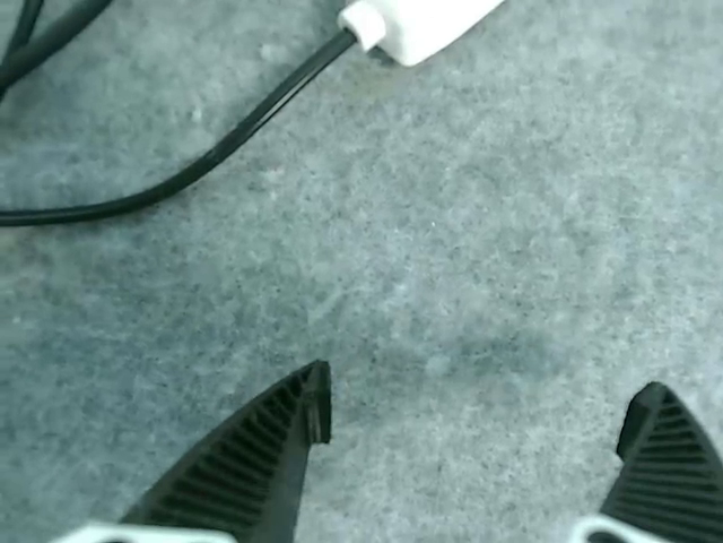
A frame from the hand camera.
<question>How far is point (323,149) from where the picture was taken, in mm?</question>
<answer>Depth: 140 millimetres.</answer>
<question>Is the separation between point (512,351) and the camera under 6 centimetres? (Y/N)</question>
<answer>N</answer>
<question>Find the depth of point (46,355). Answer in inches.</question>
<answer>Approximately 5.2 inches.</answer>
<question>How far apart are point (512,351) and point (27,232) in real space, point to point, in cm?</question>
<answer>Straight line: 13.2 centimetres.</answer>
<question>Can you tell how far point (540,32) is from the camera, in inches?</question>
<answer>I'd estimate 5.9 inches.</answer>
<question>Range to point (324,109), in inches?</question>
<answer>I'd say 5.6 inches.</answer>
